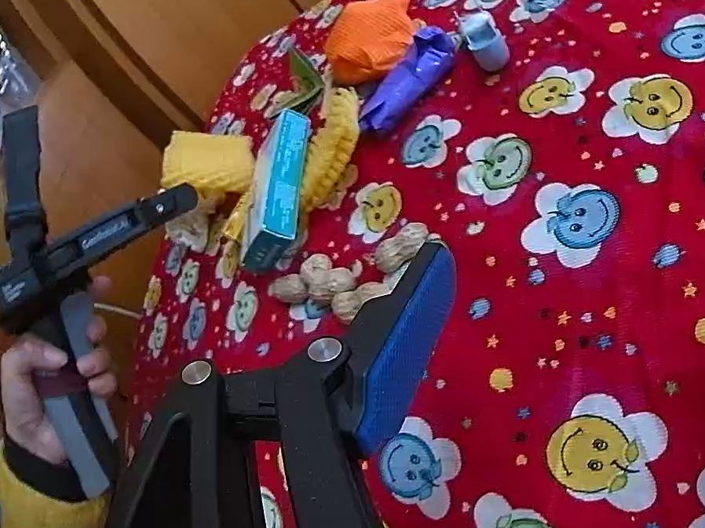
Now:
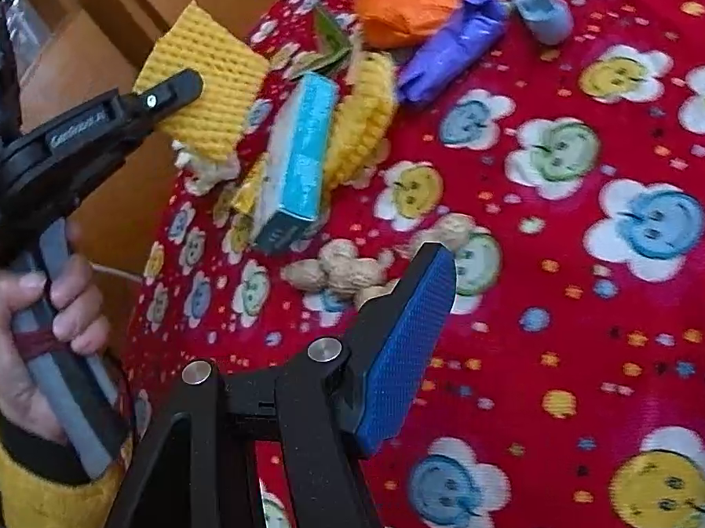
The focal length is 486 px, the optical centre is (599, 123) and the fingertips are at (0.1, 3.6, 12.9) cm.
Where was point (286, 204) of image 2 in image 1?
[268, 224]
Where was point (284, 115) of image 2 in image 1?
[265, 150]
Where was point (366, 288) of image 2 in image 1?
[339, 293]
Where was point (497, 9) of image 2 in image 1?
[447, 42]
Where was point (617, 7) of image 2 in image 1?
[552, 32]
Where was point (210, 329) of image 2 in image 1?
[206, 348]
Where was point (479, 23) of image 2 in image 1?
[431, 56]
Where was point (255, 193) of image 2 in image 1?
[242, 220]
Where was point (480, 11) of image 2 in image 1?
[431, 45]
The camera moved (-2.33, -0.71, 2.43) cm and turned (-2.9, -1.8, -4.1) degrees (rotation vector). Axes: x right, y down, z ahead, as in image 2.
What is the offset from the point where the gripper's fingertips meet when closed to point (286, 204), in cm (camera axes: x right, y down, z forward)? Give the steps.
Same point in image 1: (268, 224)
Lens distortion: too large to triangulate
Depth by eye ≈ 18.1 cm
Right of the camera ≈ -13.9 cm
Down from the camera ≈ 3.6 cm
From the fingertips = (right, down, depth) - fingertips = (-13.9, 3.6, 18.1) - (0.1, 3.6, 12.9) = (-14.0, 0.0, 5.2) cm
Between the fingers? no
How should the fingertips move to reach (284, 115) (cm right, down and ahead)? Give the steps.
Same point in image 1: (265, 150)
Lens distortion: too large to triangulate
Depth by eye ≈ 22.9 cm
Right of the camera ≈ -17.5 cm
Down from the camera ≈ -0.4 cm
From the fingertips = (right, down, depth) - fingertips = (-17.5, -0.4, 22.9) - (0.1, 3.6, 12.9) = (-17.6, -4.0, 10.0) cm
Between the fingers? no
